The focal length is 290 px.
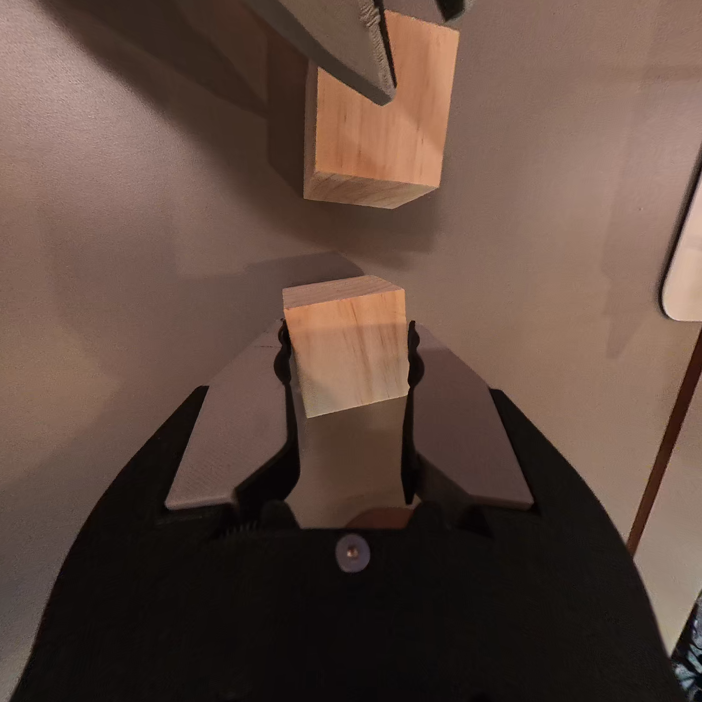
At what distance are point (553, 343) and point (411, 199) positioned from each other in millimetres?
161

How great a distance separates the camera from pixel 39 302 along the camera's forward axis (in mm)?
139

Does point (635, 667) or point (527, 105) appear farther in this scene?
point (527, 105)

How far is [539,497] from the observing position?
62 millimetres

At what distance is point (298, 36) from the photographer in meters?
0.062

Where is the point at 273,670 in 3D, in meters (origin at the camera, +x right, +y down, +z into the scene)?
(-0.010, 0.041, 0.038)

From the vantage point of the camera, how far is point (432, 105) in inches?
4.36

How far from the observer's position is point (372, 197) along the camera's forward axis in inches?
5.59

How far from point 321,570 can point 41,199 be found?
0.185 meters

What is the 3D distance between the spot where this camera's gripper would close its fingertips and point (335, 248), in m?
0.046

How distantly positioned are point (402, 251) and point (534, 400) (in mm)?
161

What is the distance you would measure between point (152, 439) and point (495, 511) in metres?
0.081

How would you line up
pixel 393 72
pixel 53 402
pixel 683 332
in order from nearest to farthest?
pixel 393 72, pixel 53 402, pixel 683 332

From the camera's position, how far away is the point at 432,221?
0.571ft

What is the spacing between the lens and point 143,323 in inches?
6.00

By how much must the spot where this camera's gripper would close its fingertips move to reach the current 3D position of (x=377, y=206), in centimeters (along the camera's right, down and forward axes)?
(1.5, -6.5, 0.8)

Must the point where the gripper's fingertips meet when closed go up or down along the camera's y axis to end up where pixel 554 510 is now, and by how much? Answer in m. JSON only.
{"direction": "down", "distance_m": 0.047}

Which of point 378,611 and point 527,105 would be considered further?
point 527,105

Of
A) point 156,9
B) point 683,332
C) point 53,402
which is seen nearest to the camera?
point 156,9

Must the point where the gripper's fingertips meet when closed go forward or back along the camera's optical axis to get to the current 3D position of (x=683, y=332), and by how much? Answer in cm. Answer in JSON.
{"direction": "forward", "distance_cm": 9.8}

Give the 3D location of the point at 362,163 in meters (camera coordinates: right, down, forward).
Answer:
(0.004, -0.071, 0.111)

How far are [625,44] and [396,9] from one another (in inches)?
5.61

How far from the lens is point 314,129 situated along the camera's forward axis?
10.6cm

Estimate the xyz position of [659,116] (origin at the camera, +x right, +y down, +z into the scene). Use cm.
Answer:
(19.8, -15.1, 18.9)

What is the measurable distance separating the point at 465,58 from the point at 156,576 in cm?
23.6

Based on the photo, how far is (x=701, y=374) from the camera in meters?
0.272

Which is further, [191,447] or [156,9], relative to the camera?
[156,9]
